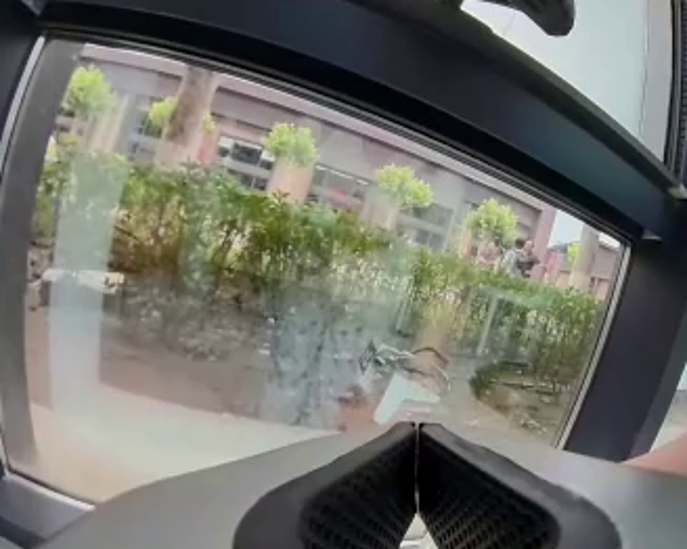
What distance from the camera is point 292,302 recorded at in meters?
0.364

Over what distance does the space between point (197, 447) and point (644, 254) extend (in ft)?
2.356

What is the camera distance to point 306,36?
229 millimetres

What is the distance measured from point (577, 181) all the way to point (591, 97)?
7.10 inches

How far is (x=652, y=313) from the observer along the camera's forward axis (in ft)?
1.086

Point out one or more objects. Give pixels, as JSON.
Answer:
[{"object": "window", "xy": [308, 298]}]

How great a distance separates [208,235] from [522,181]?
37.4cm

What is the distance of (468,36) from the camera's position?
0.761ft

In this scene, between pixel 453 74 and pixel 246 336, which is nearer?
pixel 453 74

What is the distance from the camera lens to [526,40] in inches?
11.70

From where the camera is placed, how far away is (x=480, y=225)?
14.47 inches

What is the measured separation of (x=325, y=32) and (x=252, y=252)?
22.8cm

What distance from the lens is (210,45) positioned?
257 mm

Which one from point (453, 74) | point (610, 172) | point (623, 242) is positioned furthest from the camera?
point (623, 242)

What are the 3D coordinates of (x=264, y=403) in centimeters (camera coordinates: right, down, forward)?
(-10.0, 15.7, 38.3)

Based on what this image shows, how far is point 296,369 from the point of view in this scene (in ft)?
1.243

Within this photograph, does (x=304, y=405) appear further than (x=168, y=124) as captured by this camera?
Yes

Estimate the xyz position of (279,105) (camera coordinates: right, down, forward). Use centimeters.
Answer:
(-7.4, -17.8, 31.8)
